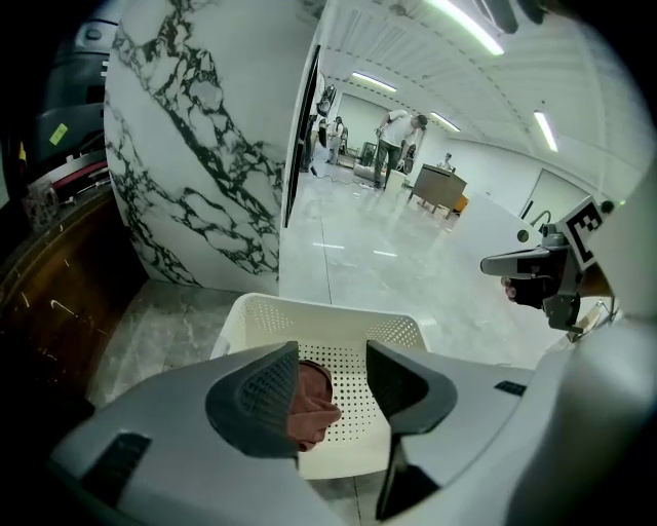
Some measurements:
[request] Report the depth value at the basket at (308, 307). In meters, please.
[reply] Roughly 0.269 meters from the viewpoint.
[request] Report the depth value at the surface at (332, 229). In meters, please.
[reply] Roughly 0.826 meters from the viewpoint.
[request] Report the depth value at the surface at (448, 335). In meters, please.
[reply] Roughly 0.449 meters from the viewpoint.
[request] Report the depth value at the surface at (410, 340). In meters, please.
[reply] Roughly 0.280 meters from the viewpoint.
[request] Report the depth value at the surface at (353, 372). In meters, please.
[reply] Roughly 0.310 meters from the viewpoint.
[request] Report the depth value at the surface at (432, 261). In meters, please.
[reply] Roughly 0.859 meters from the viewpoint.
